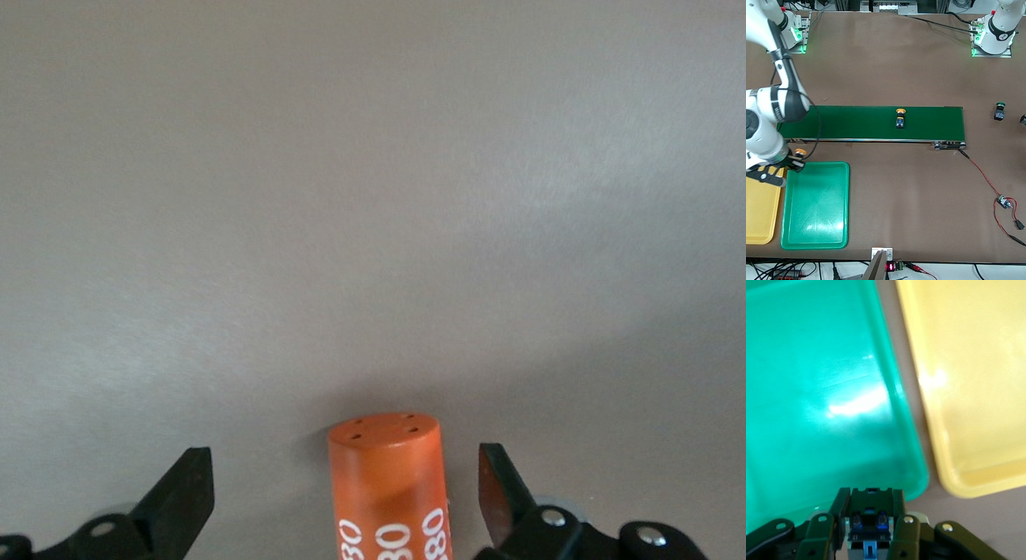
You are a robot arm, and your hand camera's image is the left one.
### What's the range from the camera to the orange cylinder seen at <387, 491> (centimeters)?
16.1 cm.

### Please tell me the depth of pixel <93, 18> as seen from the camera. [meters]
0.210 m.

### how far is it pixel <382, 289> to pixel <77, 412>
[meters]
0.149 m.

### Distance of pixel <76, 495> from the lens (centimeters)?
20.2 cm.

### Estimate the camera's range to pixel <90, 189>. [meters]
0.207 m.

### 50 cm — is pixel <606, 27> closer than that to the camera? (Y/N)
Y.

